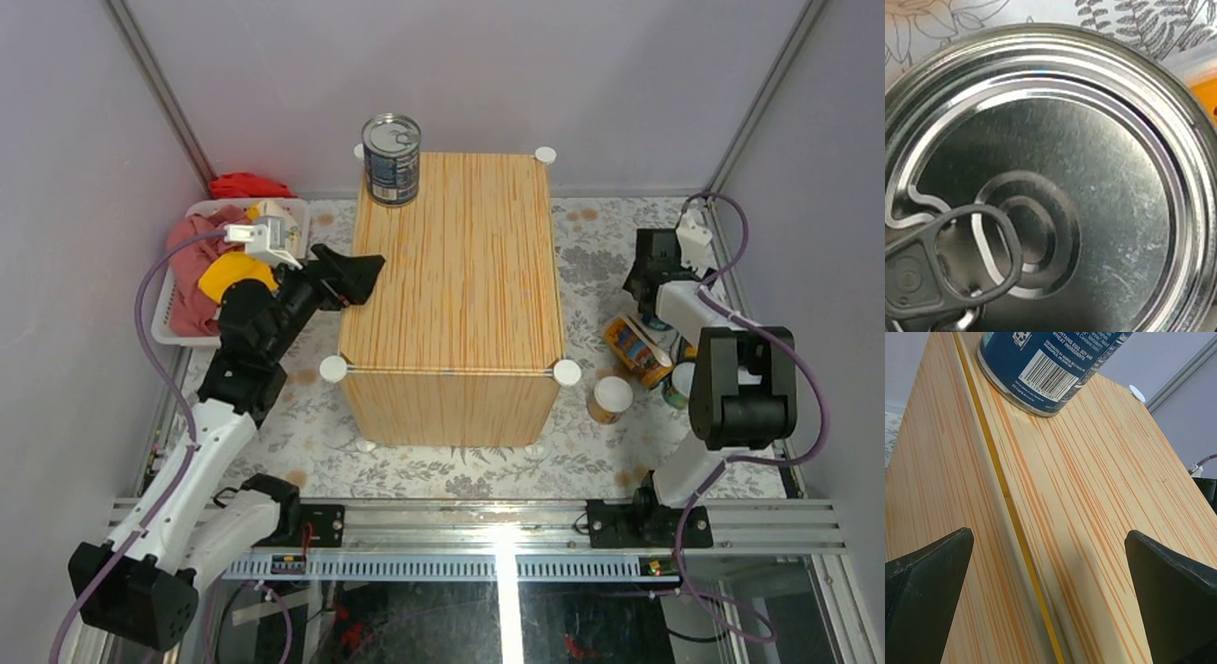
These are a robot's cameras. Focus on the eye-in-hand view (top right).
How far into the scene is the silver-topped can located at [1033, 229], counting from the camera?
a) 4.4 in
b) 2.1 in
a)

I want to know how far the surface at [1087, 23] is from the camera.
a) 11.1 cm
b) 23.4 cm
b)

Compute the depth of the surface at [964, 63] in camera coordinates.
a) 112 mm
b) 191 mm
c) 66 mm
a)

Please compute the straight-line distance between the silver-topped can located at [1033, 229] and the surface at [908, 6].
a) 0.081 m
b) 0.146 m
b)

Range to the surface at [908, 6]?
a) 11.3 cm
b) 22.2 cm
b)

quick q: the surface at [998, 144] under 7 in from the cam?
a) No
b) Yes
b)

